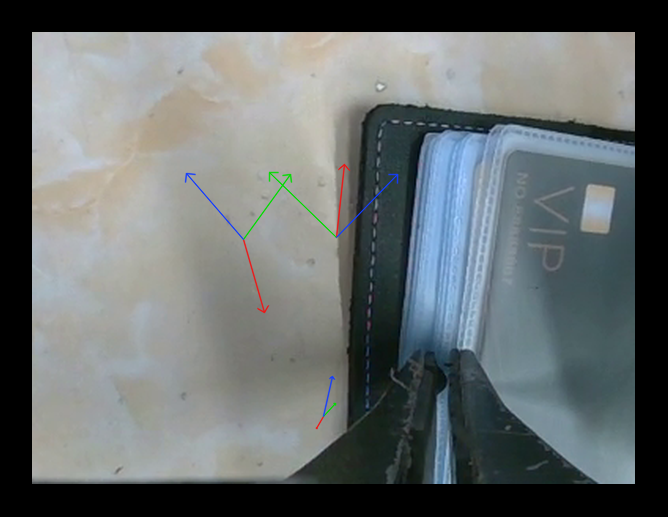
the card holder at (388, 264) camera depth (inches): 6
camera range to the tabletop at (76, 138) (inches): 5
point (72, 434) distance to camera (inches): 5
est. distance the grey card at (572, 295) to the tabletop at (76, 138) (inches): 4
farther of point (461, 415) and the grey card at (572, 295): grey card at (572, 295)
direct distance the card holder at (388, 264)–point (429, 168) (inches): 1
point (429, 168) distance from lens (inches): 6
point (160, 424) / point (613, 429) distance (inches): 4
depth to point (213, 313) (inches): 6
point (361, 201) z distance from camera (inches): 6
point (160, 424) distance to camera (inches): 5
